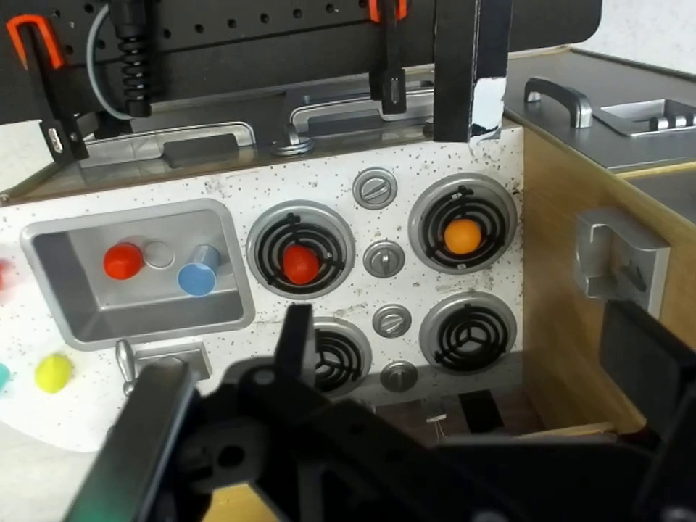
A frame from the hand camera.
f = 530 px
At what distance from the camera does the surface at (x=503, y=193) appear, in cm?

62.0 cm

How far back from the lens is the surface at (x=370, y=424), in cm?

9.1 cm

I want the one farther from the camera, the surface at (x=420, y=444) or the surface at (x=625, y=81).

The surface at (x=625, y=81)

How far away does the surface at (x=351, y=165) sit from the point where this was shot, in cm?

62.2 cm

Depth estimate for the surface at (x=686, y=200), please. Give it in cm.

36.6 cm

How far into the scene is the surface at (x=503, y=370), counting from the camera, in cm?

73.7 cm

